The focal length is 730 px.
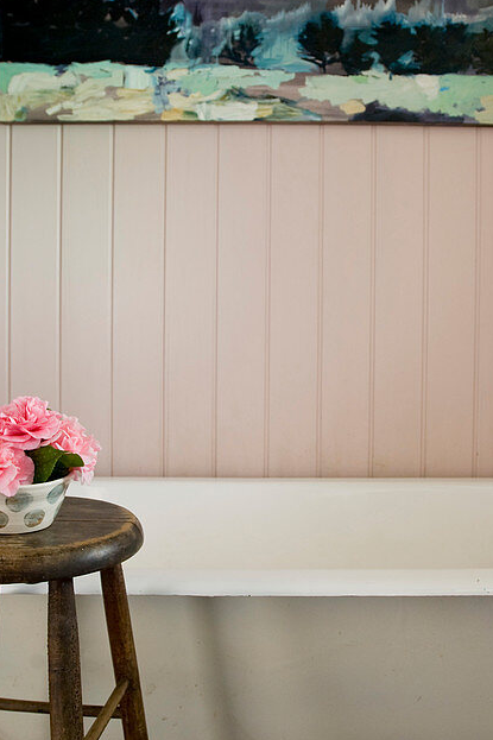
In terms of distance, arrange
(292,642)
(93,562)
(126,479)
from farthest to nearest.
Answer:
(126,479) → (292,642) → (93,562)

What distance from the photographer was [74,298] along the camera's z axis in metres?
2.06

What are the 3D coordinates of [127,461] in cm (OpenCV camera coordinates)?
(-33, 26, 207)

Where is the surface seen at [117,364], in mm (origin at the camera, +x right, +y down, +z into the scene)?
(-363, -18, 2063)

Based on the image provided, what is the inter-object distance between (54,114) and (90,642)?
4.59ft

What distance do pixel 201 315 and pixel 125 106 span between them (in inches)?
23.7

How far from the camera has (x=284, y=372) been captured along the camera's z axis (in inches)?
80.6

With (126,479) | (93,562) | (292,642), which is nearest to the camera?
(93,562)

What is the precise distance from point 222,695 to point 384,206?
133cm

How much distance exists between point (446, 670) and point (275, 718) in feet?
1.02

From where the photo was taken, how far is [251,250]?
204 centimetres

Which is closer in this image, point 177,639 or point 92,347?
point 177,639

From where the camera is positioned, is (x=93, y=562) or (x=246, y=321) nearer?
(x=93, y=562)

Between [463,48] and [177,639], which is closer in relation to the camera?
[177,639]

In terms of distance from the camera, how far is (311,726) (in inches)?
51.0

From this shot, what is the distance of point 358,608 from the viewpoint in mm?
1228

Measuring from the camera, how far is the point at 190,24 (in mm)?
1969

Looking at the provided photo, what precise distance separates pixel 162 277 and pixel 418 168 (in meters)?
0.78

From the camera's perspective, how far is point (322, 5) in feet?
6.43

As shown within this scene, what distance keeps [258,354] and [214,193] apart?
18.4 inches

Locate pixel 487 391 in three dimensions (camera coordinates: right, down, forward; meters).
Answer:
(0.68, 0.06, 2.03)

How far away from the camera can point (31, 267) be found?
2.06m

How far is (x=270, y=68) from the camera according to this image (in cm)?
197
